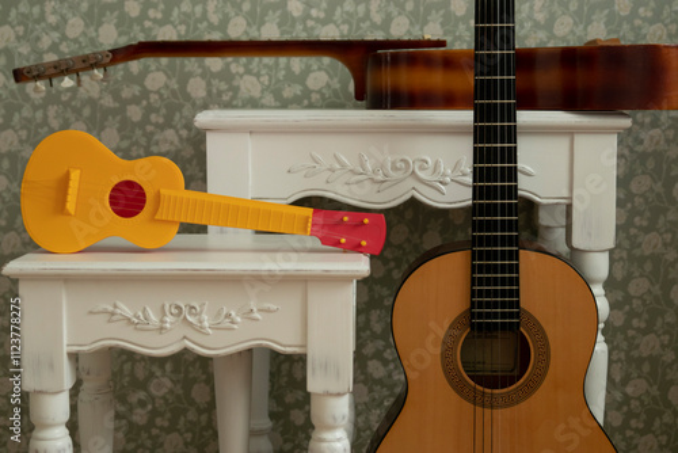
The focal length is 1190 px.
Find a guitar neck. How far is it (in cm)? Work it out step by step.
Pixel: (232, 48)
Endpoints: (12, 72), (444, 44)
Size in the image = √((444 - 12)² + (72 - 44)²) = 433 px
Real size ≈ 66.9 cm
Distance = focal length · real size / size in the image = 1190 · 66.9 / 433 = 183.9 cm
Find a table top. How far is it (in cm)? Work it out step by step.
Pixel: (402, 121)
Endpoints: (194, 121), (629, 121)
Size in the image = 629 - 194 = 435 px
Real size ≈ 65.4 cm
Distance = focal length · real size / size in the image = 1190 · 65.4 / 435 = 178.9 cm
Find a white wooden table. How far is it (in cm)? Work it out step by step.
Pixel: (427, 175)
Endpoints: (195, 122), (614, 212)
Size in the image = √((614 - 195)² + (212 - 122)²) = 429 px
Real size ≈ 65.0 cm
Distance = focal length · real size / size in the image = 1190 · 65.0 / 429 = 180.3 cm
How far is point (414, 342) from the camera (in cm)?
170.3
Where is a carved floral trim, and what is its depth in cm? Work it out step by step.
Pixel: (391, 171)
Endpoints: (290, 168), (534, 174)
Size in the image = √((534 - 290)² + (174 - 168)²) = 244 px
Real size ≈ 37.0 cm
Distance = focal length · real size / size in the image = 1190 · 37.0 / 244 = 180.5 cm
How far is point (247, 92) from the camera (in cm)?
211.6
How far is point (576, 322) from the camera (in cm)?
171.0
